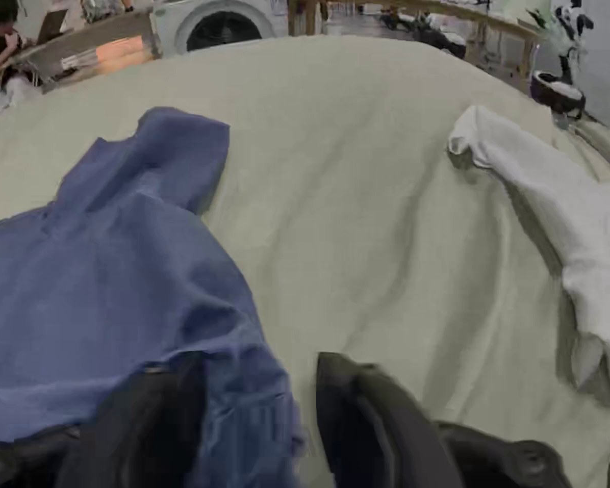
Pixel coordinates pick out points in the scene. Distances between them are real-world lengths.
- Distance (the spot at (317, 84), the spot at (333, 299)): 35 cm
- measured depth of the spot at (142, 297): 18 cm
- true distance the spot at (467, 39) to the spot at (285, 290): 471 cm
- the spot at (317, 84) depth estimate: 39 cm
- larger camera distance the spot at (273, 74) or the spot at (99, 334): the spot at (273, 74)
- distance the spot at (99, 334) to the spot at (142, 297): 4 cm
- measured depth of the spot at (467, 39): 304 cm
